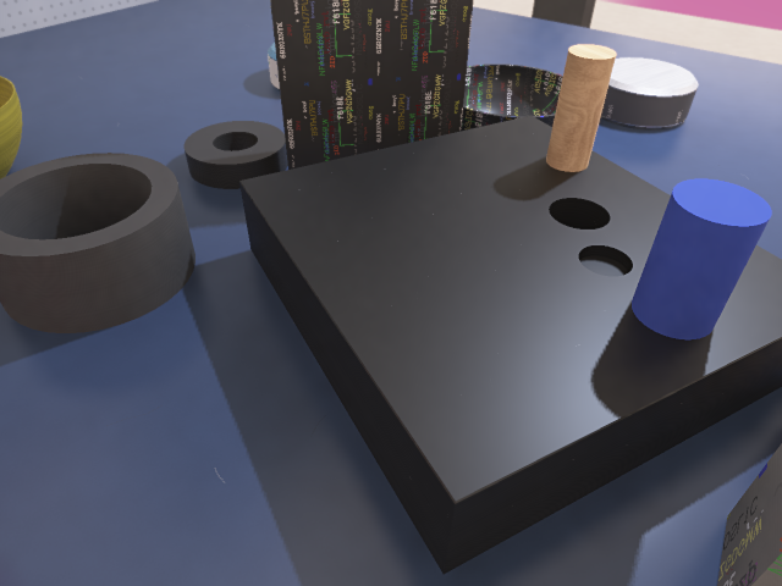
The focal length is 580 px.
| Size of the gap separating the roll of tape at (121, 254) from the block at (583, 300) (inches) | 1.3 in |
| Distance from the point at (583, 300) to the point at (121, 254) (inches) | 8.4 in |
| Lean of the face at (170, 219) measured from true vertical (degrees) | 0° |
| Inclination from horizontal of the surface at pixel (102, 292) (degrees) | 90° |
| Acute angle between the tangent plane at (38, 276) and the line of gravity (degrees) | 0° |
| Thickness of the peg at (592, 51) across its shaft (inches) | 1.0 in |
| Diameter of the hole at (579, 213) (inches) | 1.2 in |
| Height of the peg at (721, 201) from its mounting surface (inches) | 2.1 in |
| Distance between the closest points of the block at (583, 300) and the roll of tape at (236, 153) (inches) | 2.8 in |
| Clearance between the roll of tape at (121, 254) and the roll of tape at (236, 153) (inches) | 2.1 in |
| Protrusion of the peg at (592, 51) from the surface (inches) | 2.5 in |
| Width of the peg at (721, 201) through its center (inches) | 1.3 in |
